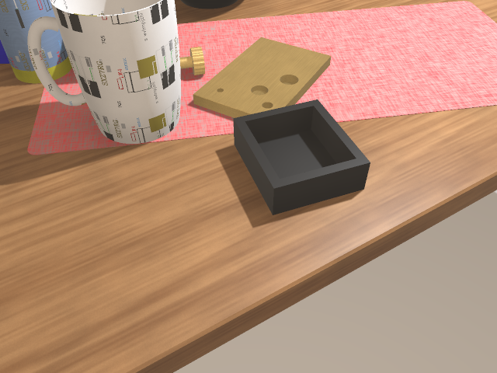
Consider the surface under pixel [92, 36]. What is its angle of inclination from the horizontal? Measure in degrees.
90 degrees
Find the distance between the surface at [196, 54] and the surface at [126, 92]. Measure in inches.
5.2 inches
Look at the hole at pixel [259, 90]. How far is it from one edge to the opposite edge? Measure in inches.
0.7 inches
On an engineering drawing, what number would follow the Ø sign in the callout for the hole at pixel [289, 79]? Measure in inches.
0.8 inches
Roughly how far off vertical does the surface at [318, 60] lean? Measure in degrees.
90 degrees
